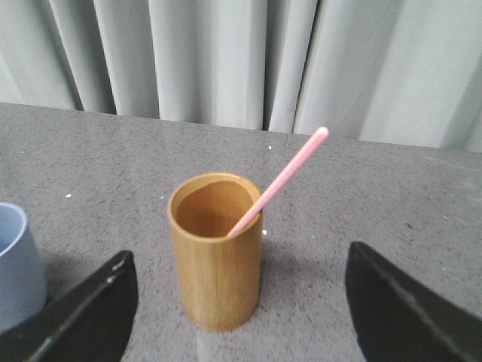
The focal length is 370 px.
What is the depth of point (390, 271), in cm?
9.4
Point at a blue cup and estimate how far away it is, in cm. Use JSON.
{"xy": [22, 277], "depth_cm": 32.0}
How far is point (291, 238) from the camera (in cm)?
44.7
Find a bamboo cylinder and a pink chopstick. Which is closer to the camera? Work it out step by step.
Bamboo cylinder: pixel (218, 265), depth ≈ 28.9 cm
Pink chopstick: pixel (320, 135), depth ≈ 24.1 cm
Compare the depths: 24.1 < 28.9
Closer to the camera: pink chopstick
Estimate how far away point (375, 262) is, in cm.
9.8
